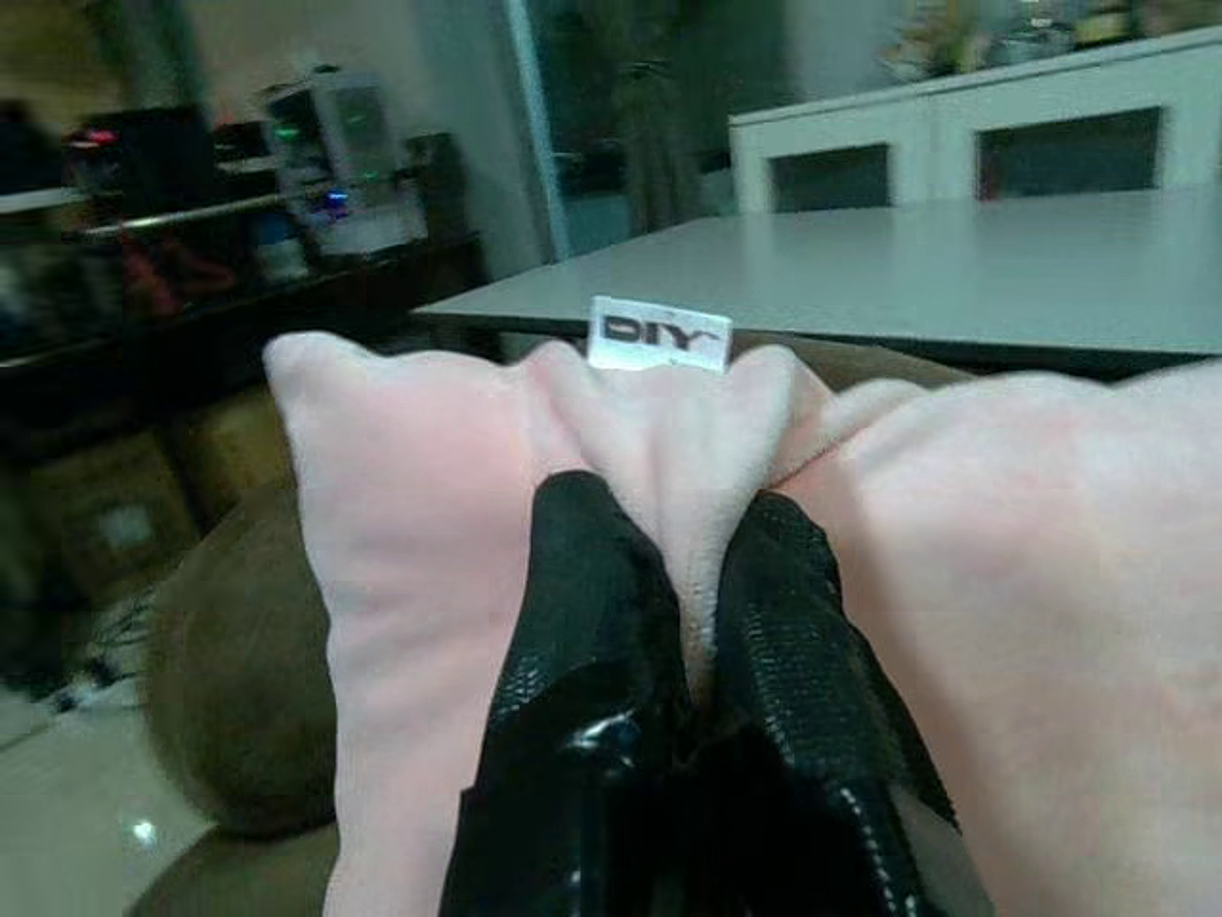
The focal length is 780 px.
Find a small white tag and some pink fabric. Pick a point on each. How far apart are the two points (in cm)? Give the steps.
Small white tag: pixel (634, 335), depth ≈ 13.8 cm
Pink fabric: pixel (1024, 524), depth ≈ 10.6 cm
Offset in the image plane ≈ 6.0 cm
Depth offset = 13.8 - 10.6 = 3.2 cm
Distance = √(offset in the image plane² + depth offset²) = √(6.0² + 3.2²) = 6.8 cm
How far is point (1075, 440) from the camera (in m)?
0.114
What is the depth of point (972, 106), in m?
1.075
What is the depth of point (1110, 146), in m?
0.992
